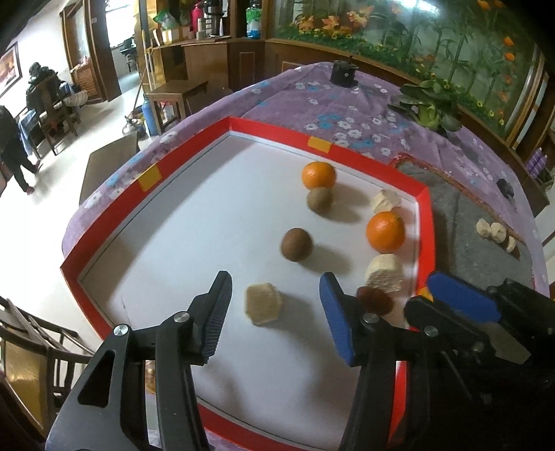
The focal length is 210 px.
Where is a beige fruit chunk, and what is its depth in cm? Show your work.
Position in the image: (263, 299)
Edge pixels: (245, 306), (282, 301)
Span in the image = sqrt((282 - 245)^2 + (306 - 301)^2) = 37 px
True span: about 2.2 cm
Depth = focal length * true span / span in the image = 210 * 2.2 / 37 = 12.5 cm
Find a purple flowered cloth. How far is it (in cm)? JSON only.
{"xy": [299, 99], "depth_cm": 35.0}
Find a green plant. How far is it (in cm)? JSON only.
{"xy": [434, 102], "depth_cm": 30.0}
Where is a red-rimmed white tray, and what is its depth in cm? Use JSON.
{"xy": [218, 204], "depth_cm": 18.5}
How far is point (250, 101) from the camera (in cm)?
32.3
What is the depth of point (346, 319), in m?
0.076
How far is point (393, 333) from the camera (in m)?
0.064
